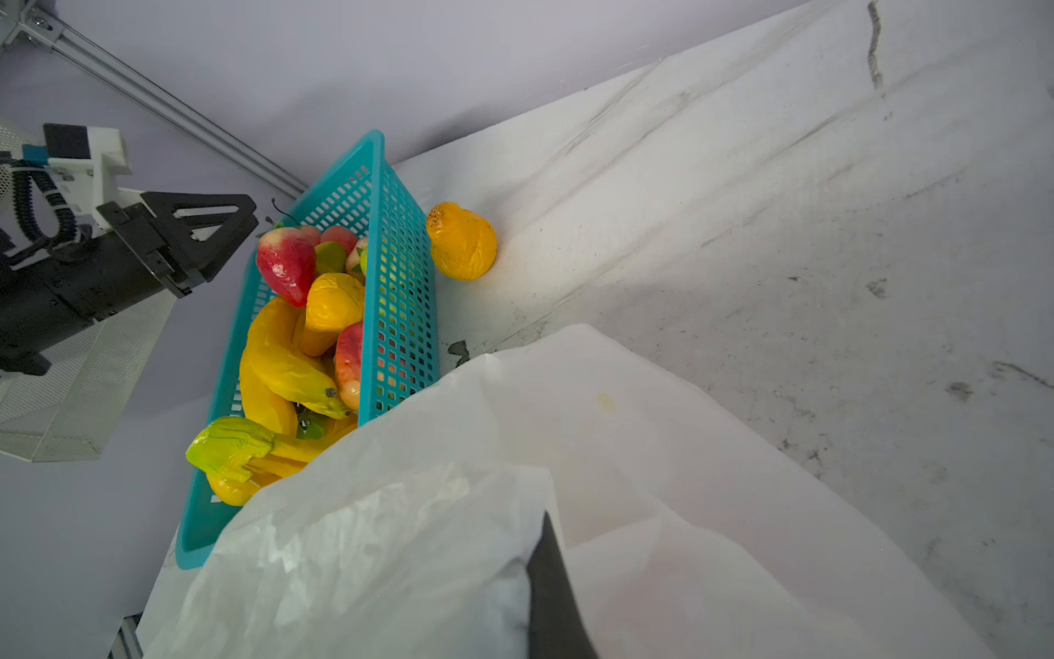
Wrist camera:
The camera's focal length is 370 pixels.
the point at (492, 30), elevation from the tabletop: 8 cm.
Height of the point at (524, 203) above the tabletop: 0 cm.
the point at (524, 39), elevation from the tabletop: 5 cm.
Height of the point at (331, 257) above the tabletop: 7 cm.
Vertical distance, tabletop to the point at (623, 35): 2 cm.
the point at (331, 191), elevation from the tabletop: 9 cm.
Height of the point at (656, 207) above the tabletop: 0 cm.
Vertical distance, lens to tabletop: 25 cm.
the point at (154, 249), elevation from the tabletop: 20 cm.
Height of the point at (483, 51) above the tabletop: 6 cm.
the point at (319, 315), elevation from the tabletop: 9 cm.
